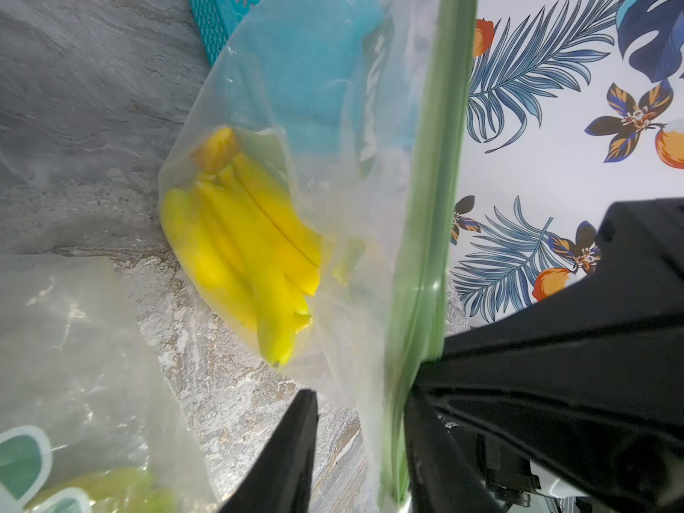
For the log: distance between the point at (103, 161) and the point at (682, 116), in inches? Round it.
30 inches
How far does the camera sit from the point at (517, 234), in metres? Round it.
0.61 metres
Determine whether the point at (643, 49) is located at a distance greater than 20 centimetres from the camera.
yep
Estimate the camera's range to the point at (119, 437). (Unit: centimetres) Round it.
22 centimetres
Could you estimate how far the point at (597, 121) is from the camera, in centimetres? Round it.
47 centimetres
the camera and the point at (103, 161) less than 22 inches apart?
yep
